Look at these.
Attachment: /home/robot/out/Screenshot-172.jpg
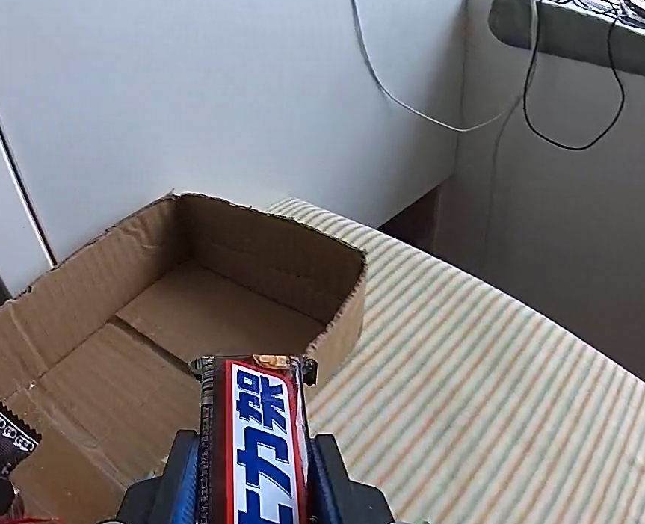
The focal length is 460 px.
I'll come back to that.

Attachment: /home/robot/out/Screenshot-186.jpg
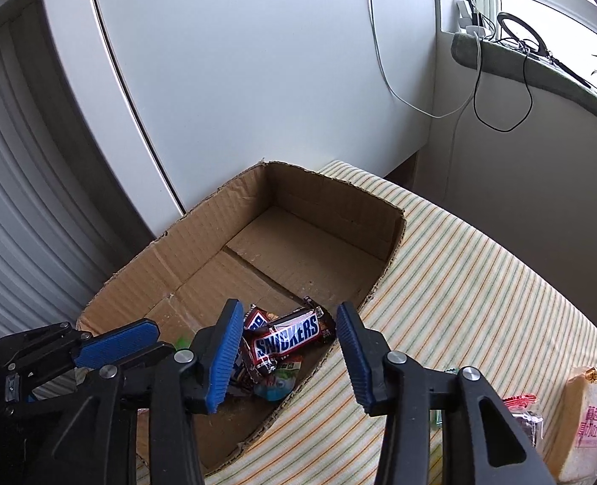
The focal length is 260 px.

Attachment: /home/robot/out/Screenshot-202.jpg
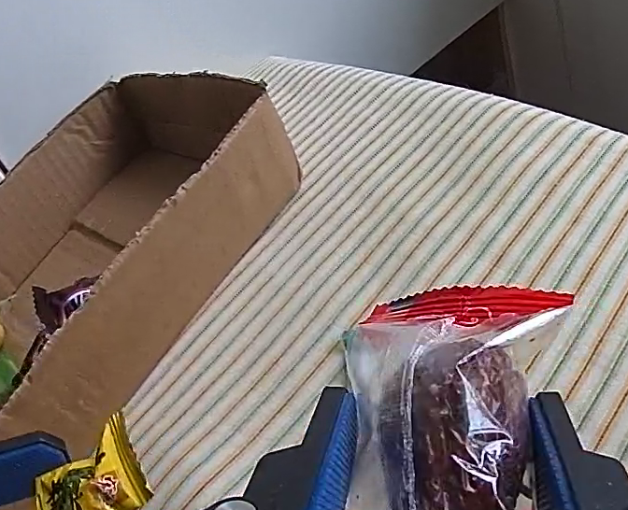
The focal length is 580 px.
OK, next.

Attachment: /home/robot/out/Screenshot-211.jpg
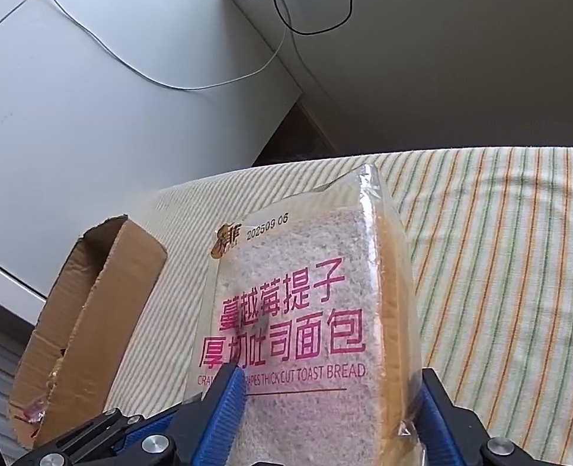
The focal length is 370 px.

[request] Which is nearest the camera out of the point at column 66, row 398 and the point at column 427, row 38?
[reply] The point at column 66, row 398.
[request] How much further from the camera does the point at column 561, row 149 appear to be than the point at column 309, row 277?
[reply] Approx. 6 centimetres.
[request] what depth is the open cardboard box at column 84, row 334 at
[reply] Approx. 28 centimetres.
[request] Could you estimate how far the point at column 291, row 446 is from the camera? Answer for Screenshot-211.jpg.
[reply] Approx. 9 centimetres.
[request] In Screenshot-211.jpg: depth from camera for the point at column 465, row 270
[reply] Approx. 17 centimetres.
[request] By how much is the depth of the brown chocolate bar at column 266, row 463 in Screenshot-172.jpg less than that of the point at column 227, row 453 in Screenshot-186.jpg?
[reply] 4 centimetres.
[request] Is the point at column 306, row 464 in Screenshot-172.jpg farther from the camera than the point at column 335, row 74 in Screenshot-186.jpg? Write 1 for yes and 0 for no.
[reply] 0
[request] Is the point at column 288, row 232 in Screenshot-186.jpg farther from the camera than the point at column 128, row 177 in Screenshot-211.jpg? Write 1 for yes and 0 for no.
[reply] 0
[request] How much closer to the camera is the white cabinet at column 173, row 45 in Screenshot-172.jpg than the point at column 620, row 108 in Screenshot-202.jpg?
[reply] 34 centimetres.
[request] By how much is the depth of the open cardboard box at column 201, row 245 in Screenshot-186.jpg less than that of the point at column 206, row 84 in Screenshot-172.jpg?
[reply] 8 centimetres.
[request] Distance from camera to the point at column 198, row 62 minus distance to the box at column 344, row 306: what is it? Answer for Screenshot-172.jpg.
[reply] Approx. 9 centimetres.
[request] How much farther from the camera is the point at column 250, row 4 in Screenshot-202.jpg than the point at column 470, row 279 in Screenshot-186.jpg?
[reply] 23 centimetres.
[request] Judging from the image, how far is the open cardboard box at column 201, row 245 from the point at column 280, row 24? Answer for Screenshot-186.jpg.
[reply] Approx. 24 centimetres.
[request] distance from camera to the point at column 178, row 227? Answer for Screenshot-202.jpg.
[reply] Approx. 24 centimetres.
